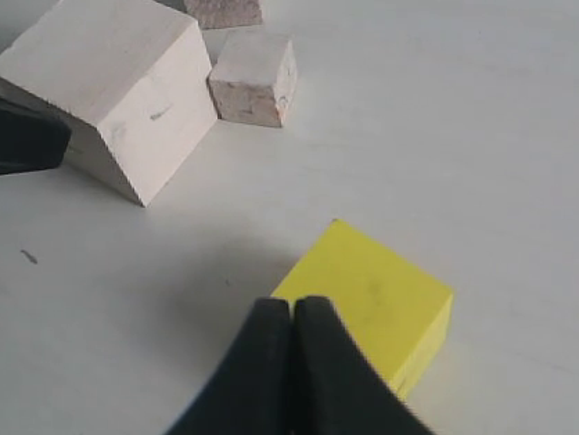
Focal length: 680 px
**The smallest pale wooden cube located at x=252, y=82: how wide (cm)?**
I'd put it at 5.2 centimetres.

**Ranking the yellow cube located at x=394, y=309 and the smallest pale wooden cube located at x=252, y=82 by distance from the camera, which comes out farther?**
the smallest pale wooden cube

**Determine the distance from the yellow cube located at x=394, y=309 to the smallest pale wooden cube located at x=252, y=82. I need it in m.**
Roughly 0.160 metres.

